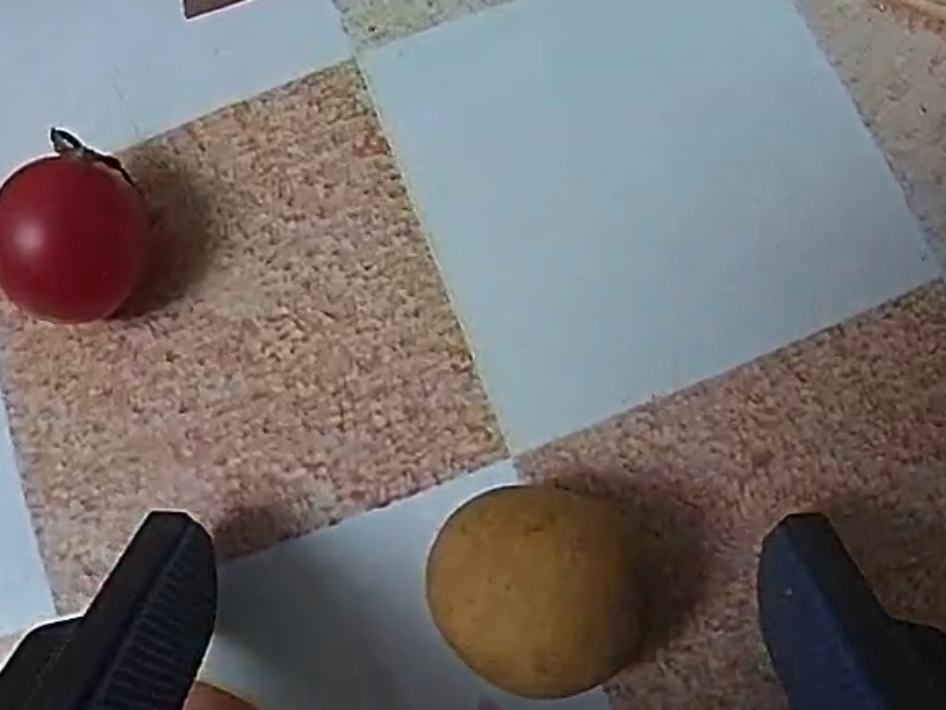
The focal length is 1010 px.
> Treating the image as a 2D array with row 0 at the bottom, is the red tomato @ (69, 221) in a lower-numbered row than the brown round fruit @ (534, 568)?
no
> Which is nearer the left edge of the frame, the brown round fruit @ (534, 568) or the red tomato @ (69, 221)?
the red tomato
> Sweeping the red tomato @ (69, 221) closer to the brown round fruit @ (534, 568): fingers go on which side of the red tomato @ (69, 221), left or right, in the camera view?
left
